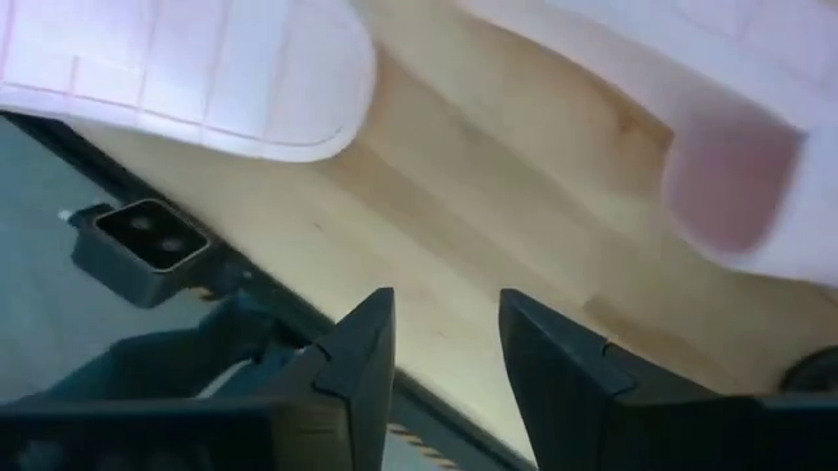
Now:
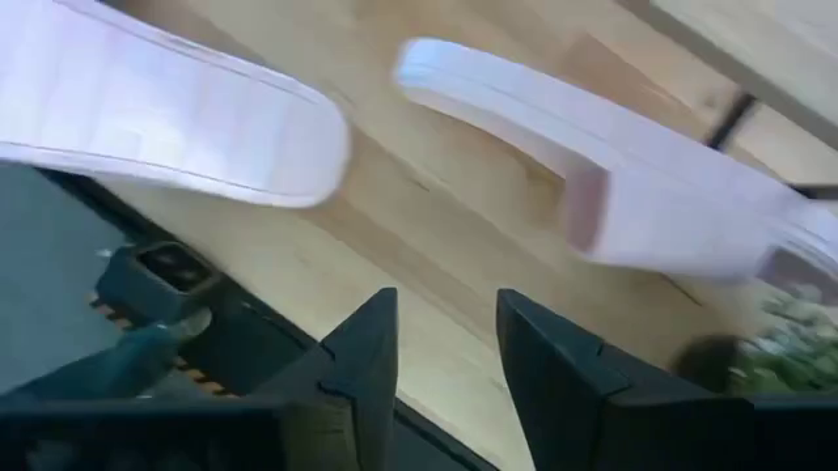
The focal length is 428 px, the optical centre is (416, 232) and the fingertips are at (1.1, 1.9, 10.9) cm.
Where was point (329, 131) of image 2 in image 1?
[348, 55]
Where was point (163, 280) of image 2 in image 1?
[134, 255]
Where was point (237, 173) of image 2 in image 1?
[220, 114]
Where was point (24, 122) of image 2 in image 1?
out of view
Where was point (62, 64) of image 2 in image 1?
out of view
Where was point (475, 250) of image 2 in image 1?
[538, 221]
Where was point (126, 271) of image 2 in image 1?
[90, 243]
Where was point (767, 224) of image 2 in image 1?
out of view
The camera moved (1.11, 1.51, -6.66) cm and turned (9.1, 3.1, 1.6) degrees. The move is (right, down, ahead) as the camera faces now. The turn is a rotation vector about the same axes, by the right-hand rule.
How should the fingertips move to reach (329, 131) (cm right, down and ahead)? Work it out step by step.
In image 1: (348, 55)
Lens distortion: small
With the camera's turn undone = (348, 55) rotated by (-9.1, -3.1, -1.6) degrees = (324, 131)
Shift in x = 324 − 329 = -5 px, too small to triangulate
Estimated depth ≈ 25.3 cm
Right of the camera = (x − centre x) × depth / focal length = (329 − 416) × 25.3 / 428 = -5.1 cm
Down from the camera = (y − centre y) × depth / focal length = (131 − 232) × 25.3 / 428 = -6.0 cm
Offset = (right, down, depth) − fingertips = (-5.1, -6.0, 25.3) − (1.1, 1.9, 10.9) = (-6.2, -7.9, 14.4) cm
Between the fingers? no
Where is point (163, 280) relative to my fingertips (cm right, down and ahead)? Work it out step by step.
In image 1: (134, 255)
Lens distortion: small
With the camera's turn undone = (134, 255) rotated by (-9.1, -3.1, -1.6) degrees = (94, 335)
Shift in x = 94 − 163 = -69 px
Pixels from centre = 94 − 416 = -322 px
Depth = (focal length × move right − pixels from centre × move ahead) / shift = (428 × 1.11 − (-322) × (-6.66)) / (-69) = (475.08 − 2144.52) / (-69) = -1669.44 / (-69) = 24.2 cm
Right of the camera ≈ -14.6 cm
Down from the camera ≈ 2.8 cm
Offset = (right, down, depth) − fingertips = (-14.6, 2.8, 24.2) − (1.1, 1.9, 10.9) = (-15.7, 0.9, 13.3) cm
Between the fingers? no
